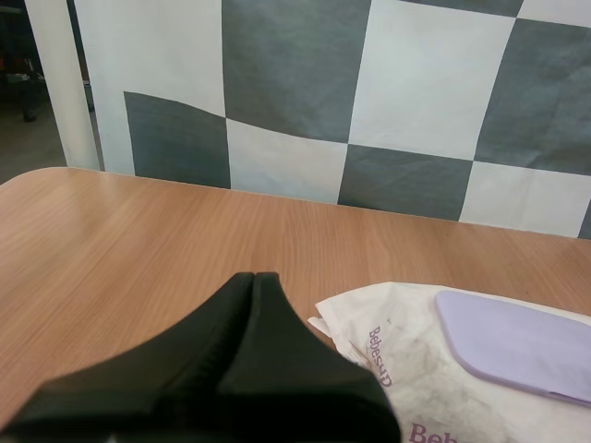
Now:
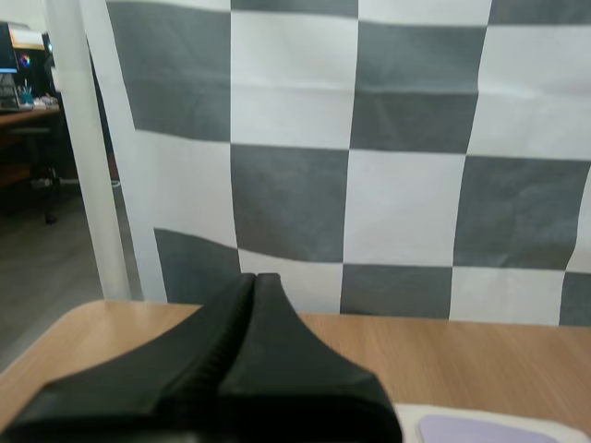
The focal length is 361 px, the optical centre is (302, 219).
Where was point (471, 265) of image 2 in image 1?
[494, 161]
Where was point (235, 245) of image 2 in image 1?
[222, 114]
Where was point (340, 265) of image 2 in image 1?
[344, 146]
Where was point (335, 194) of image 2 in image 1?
[348, 55]
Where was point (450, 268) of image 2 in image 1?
[470, 162]
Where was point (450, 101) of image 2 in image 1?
out of view
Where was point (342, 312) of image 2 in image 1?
[340, 202]
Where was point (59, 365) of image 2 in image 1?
[5, 223]
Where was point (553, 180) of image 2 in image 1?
out of view
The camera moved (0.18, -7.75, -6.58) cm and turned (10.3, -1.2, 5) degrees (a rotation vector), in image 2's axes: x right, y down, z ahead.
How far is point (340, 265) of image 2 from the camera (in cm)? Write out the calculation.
Match in image 1: (344, 146)
Lens distortion: small
With the camera's turn undone = (344, 146) rotated by (-10.3, 1.2, -5) degrees = (347, 208)
Parallax in y = 208 − 265 = -57 px
Pixels from centre = 208 − 219 = -11 px
Depth = (focal length × move down − pixels from centre × move ahead) / parallax = (361 × (-7.75) − (-11) × (-6.58)) / (-57) = (-2797.75 − 72.38) / (-57) = -2870.13 / (-57) = 50.4 cm
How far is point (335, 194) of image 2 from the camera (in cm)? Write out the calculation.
Match in image 1: (348, 55)
Lens distortion: small
With the camera's turn undone = (348, 55) rotated by (-10.3, 1.2, -5) degrees = (342, 124)
Parallax in y = 124 − 194 = -70 px
Pixels from centre = 124 − 219 = -95 px
Depth = (focal length × move down − pixels from centre × move ahead) / parallax = (361 × (-7.75) − (-95) × (-6.58)) / (-70) = (-2797.75 − 625.1) / (-70) = -3422.85 / (-70) = 48.9 cm
